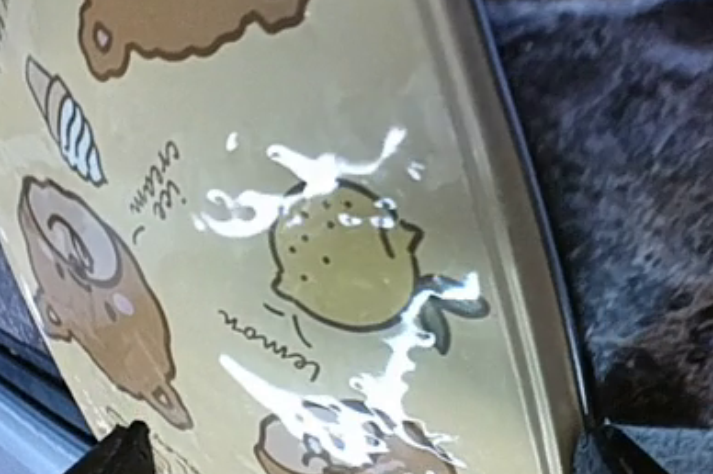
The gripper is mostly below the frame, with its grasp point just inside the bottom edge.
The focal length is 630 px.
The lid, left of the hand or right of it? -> left
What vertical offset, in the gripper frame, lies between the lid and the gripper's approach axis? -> up 5.7 centimetres
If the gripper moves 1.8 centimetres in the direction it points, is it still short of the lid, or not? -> yes
